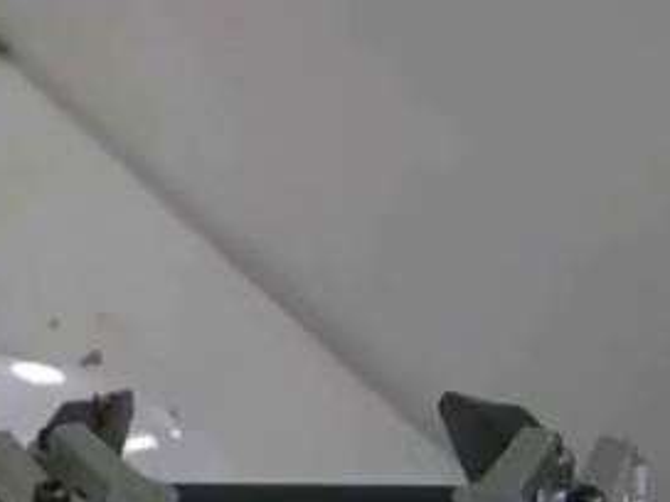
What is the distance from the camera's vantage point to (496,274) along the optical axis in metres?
0.509

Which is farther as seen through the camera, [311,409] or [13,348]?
[311,409]

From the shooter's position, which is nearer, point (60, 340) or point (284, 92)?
point (60, 340)

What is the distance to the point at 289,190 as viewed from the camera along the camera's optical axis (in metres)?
0.547

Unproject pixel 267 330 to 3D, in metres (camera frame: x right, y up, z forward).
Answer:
(-0.046, -0.052, 0.527)

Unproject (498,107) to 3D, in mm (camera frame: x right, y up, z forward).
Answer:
(91, 82, 465)

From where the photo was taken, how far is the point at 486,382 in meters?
0.542

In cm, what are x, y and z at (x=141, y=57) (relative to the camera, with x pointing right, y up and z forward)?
(-13.4, 13.4, 54.2)

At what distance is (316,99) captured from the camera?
505 mm

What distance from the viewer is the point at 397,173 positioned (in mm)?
507

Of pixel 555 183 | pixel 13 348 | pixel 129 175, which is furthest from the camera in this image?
pixel 129 175

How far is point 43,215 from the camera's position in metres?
0.464

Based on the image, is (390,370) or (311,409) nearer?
(311,409)

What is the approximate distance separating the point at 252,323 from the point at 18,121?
0.651 ft

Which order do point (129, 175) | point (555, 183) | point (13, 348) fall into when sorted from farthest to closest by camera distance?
point (129, 175) → point (555, 183) → point (13, 348)

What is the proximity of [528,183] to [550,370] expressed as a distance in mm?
124

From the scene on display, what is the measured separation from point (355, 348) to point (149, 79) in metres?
0.236

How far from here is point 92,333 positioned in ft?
1.440

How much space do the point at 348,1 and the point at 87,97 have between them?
20.6 cm

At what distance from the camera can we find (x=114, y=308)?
1.507ft

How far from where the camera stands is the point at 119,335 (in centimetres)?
45.0

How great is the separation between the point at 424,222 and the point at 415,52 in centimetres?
10.8

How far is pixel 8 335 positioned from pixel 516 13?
318 millimetres
